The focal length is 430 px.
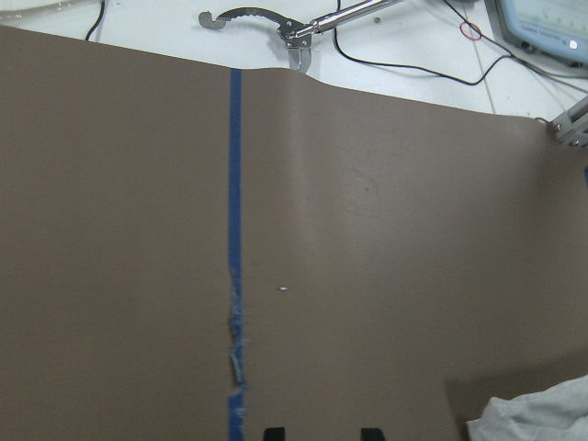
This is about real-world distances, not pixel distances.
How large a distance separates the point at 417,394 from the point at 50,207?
1.000ft

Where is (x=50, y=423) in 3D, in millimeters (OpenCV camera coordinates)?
(-147, 121, 257)

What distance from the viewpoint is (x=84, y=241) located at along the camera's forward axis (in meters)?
0.305

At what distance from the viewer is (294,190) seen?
14.48 inches

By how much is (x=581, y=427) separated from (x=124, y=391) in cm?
35.5

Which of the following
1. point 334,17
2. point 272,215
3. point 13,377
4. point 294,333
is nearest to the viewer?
point 13,377

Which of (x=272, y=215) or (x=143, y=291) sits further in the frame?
(x=272, y=215)

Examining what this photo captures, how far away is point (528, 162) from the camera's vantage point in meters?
0.462

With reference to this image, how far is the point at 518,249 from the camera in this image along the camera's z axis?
409mm

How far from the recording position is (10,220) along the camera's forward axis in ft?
0.974

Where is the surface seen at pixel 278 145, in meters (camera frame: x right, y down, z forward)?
(-0.014, -0.069, 0.383)

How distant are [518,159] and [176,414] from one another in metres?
0.414

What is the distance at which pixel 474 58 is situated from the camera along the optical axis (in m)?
0.689

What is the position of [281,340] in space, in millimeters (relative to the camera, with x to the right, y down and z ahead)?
(-9, 86, 313)

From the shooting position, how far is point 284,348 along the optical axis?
31.1cm

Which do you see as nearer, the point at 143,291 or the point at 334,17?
the point at 143,291

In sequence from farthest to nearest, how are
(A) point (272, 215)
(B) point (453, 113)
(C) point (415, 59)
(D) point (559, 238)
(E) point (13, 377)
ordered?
1. (C) point (415, 59)
2. (B) point (453, 113)
3. (D) point (559, 238)
4. (A) point (272, 215)
5. (E) point (13, 377)

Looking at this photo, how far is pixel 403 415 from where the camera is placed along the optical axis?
314mm

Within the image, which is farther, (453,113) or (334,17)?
(334,17)

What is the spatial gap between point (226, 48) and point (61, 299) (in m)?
0.389

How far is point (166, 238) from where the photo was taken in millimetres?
322

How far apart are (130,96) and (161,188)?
92 mm

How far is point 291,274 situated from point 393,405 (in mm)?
123
